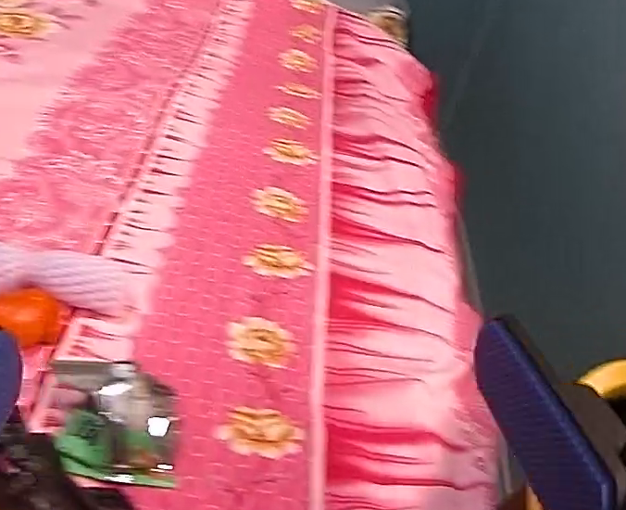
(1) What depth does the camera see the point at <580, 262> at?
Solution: 93.1 centimeters.
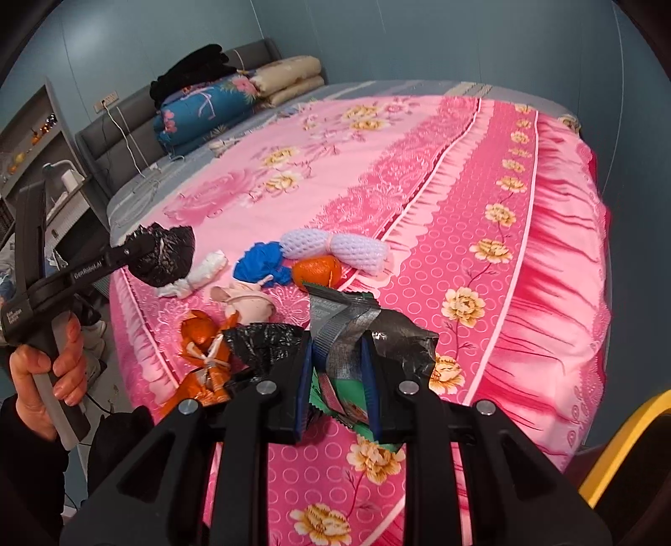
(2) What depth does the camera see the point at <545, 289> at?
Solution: 22.8 centimeters.
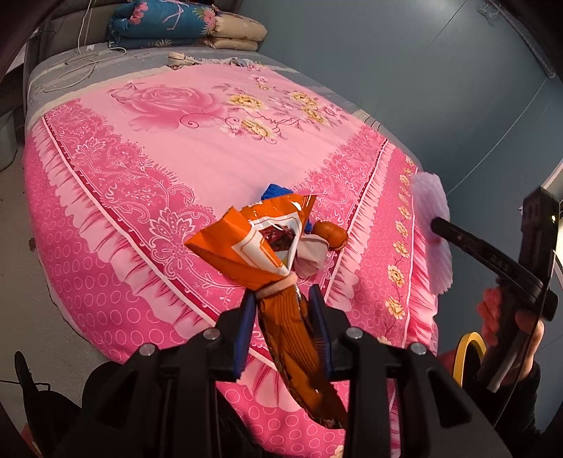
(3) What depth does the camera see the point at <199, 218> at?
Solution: 27.7 centimeters.
